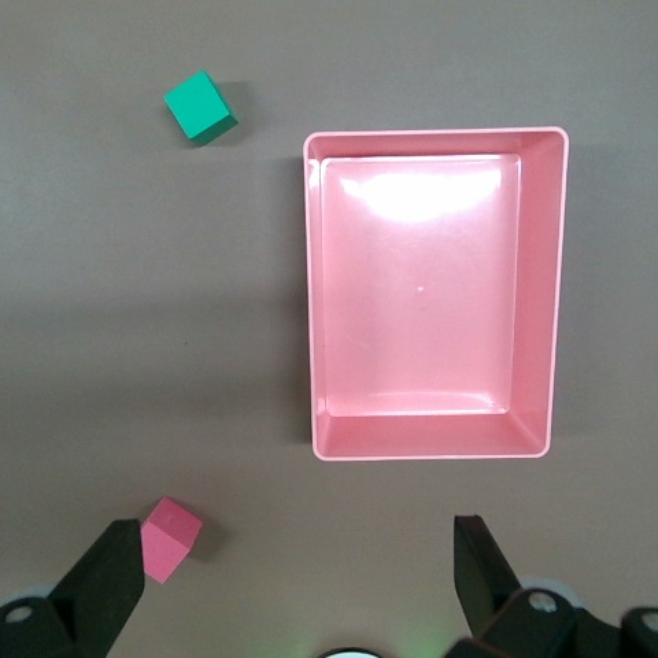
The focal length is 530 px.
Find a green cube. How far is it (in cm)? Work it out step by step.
Location: (203, 115)
Opposite edges: (180, 123), (221, 95)
Size in pixels = sqrt((221 - 180)^2 + (123 - 95)^2) = 50 px
True size: about 4.9 cm
Depth = focal length * true size / size in pixels = 530 * 4.9 / 50 = 51.9 cm
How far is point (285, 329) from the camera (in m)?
0.621
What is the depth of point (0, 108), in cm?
57.4
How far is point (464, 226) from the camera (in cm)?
59.0
